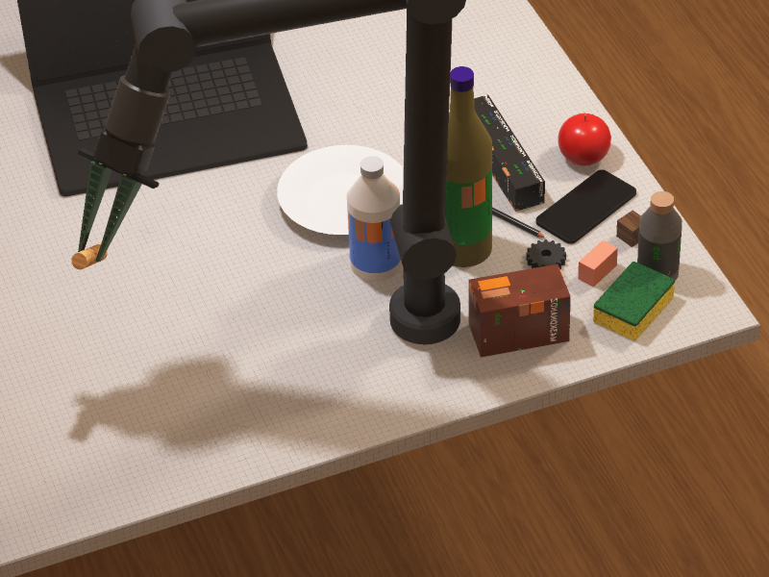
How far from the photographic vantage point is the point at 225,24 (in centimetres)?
307.8

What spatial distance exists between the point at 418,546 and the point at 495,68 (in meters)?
0.741

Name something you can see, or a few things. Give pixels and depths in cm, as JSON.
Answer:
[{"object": "bottle", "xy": [468, 174], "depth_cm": 337.0}, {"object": "box", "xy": [510, 160], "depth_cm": 357.2}]

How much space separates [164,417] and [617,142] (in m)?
0.784

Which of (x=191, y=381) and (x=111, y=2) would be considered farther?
(x=111, y=2)

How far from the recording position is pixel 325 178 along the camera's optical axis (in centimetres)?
361.2

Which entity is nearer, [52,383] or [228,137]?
[52,383]

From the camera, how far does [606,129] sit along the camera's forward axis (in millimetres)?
3590

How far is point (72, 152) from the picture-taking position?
3.653 m

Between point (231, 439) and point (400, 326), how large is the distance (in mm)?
272

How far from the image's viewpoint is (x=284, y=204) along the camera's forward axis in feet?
11.655

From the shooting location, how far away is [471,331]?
339.7 centimetres

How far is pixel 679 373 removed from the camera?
4214mm

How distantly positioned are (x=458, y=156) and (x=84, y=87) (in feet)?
2.194

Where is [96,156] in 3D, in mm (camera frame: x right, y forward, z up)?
(-347, 3168, 159)

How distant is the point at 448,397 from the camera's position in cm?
331.7

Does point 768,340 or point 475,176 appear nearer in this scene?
point 475,176

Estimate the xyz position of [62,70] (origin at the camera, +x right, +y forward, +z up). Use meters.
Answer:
(-0.460, 3.754, 0.311)
